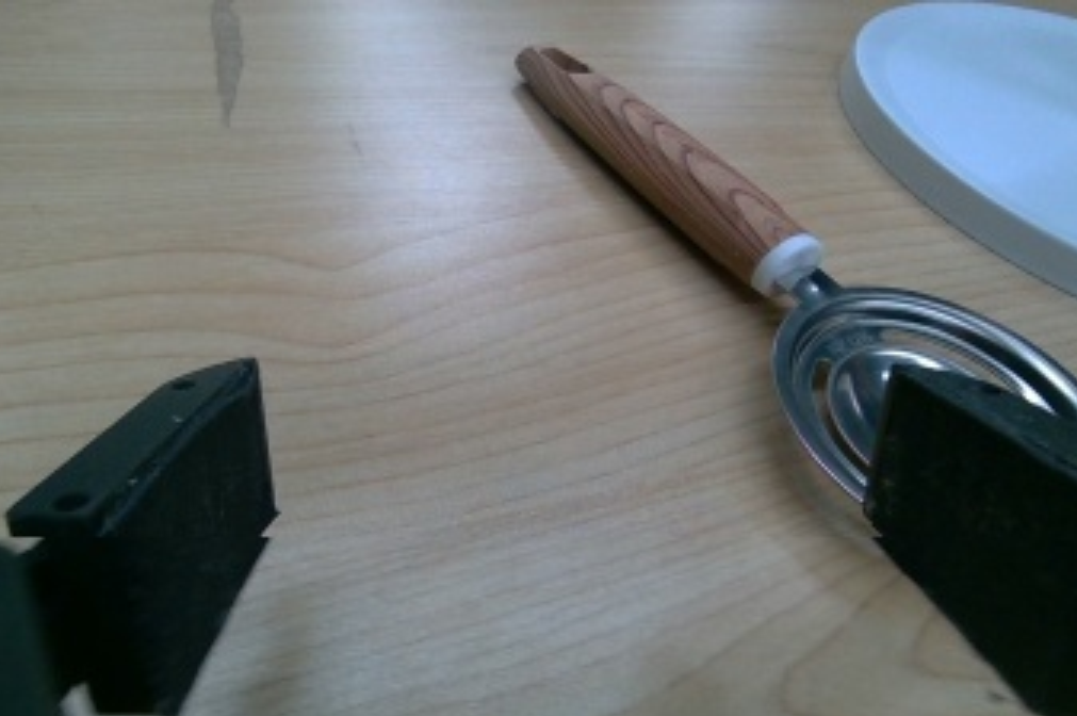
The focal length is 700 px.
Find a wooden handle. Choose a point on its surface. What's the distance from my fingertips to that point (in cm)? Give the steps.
Where the fingertips would meet: pixel (560, 396), depth: about 11.2 cm
Wooden handle: pixel (727, 215), depth: about 17.0 cm
Ahead = object depth - fingertip depth = 17.0 - 11.2 = 5.8 cm
Right of the fingertips: about 4.6 cm
Down from the fingertips: about -4.3 cm
Total distance = sqrt(ahead^2 + right^2 + down^2) = sqrt(5.8^2 + 4.6^2 + (-4.3)^2) = 8.6 cm
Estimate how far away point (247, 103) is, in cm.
20.5
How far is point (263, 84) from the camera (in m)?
0.21
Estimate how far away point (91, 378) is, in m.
0.14
